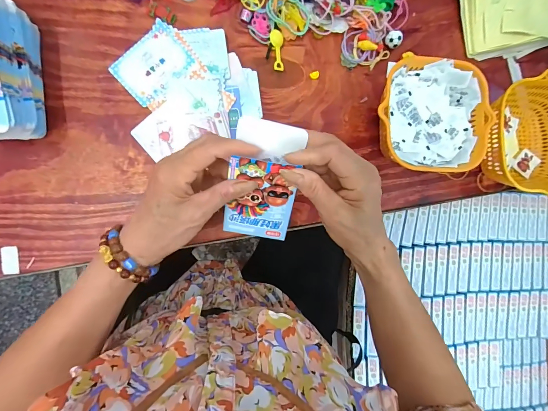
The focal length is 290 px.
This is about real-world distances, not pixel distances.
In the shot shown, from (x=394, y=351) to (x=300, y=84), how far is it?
339 mm

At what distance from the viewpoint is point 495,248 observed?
0.55 meters

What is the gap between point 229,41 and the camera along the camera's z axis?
37.6 cm

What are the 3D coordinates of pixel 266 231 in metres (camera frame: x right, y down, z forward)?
(-0.008, 0.027, 0.304)

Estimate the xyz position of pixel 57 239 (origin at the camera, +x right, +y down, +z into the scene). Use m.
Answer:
(-0.260, 0.041, 0.350)

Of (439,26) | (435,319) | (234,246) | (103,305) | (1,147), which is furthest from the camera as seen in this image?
(234,246)

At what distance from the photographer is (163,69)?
36.1 centimetres

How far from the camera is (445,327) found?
1.754 ft

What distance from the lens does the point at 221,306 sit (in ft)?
1.25

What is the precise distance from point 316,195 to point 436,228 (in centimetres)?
38.2

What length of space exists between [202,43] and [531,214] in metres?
0.65

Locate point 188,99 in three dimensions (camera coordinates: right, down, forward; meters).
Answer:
(-0.105, -0.131, 0.358)

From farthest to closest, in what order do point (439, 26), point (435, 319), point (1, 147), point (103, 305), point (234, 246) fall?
point (234, 246) → point (435, 319) → point (439, 26) → point (1, 147) → point (103, 305)

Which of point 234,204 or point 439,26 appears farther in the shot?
point 439,26

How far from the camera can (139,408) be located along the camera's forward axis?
18.0 centimetres

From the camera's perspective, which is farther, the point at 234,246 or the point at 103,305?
the point at 234,246

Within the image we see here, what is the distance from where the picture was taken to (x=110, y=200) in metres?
0.36

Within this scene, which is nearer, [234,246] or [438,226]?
[438,226]

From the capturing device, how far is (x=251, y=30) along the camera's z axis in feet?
1.20

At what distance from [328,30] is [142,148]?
288 millimetres

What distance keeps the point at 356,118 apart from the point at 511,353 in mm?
636

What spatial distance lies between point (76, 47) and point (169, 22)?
0.374 feet

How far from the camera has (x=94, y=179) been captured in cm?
35.4
